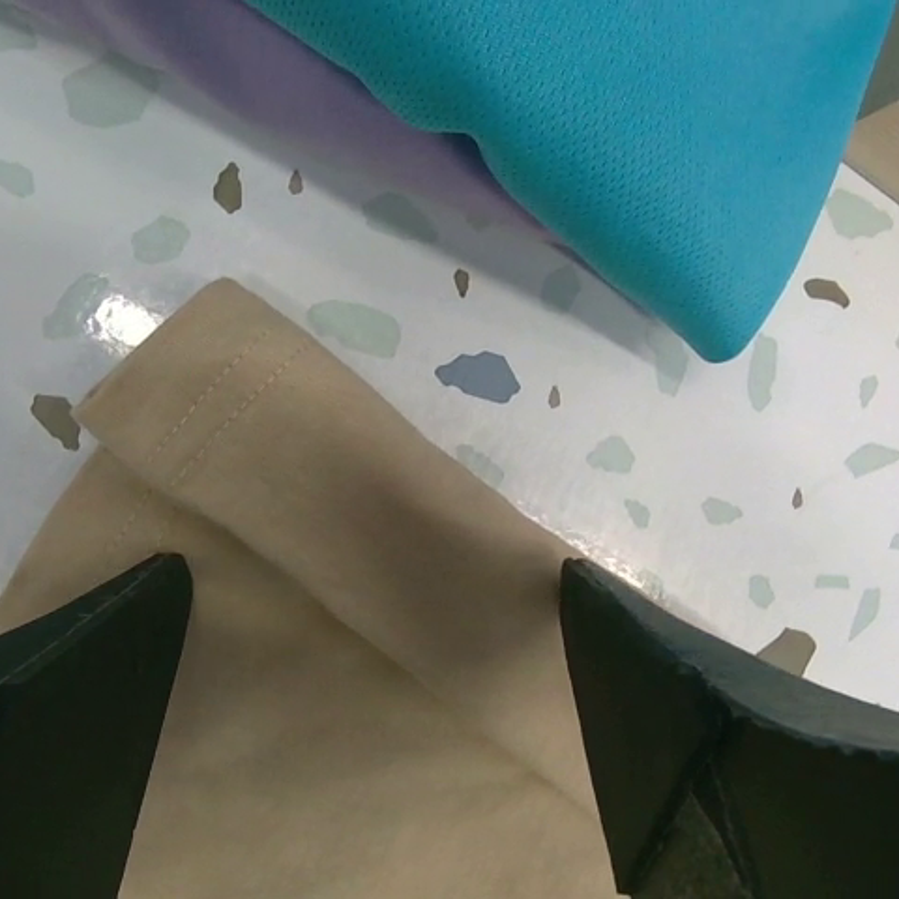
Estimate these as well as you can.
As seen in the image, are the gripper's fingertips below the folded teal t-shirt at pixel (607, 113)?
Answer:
yes
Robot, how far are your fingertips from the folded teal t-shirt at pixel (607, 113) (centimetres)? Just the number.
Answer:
9.4
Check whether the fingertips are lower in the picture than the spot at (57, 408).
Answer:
yes
